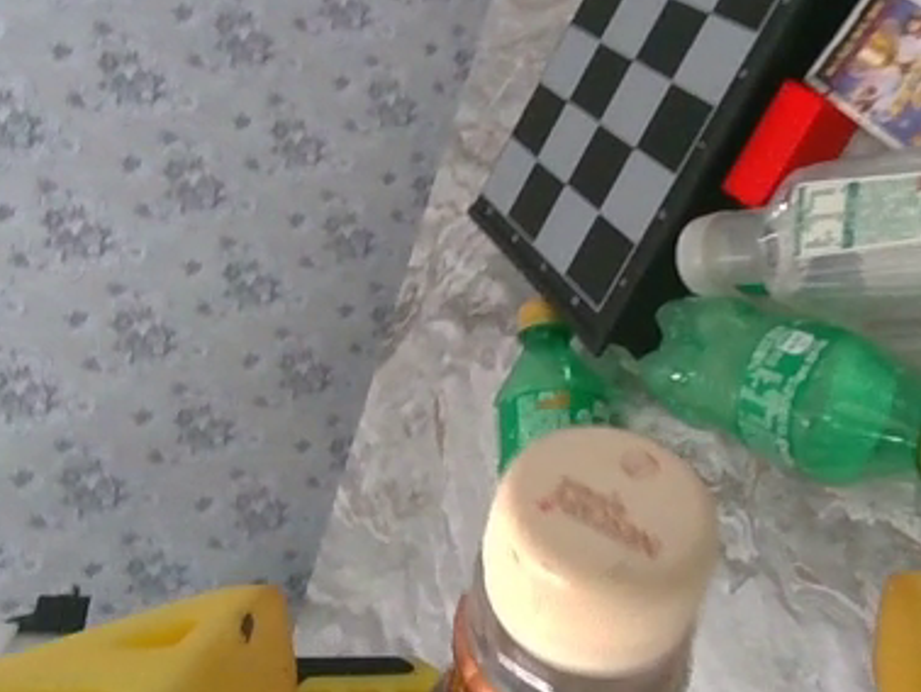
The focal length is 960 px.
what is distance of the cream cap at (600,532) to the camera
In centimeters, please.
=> 12.5
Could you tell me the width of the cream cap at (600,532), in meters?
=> 0.030
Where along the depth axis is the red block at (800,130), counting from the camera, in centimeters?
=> 43.9
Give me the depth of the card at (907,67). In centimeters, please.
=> 41.6
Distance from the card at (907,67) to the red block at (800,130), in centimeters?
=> 5.4
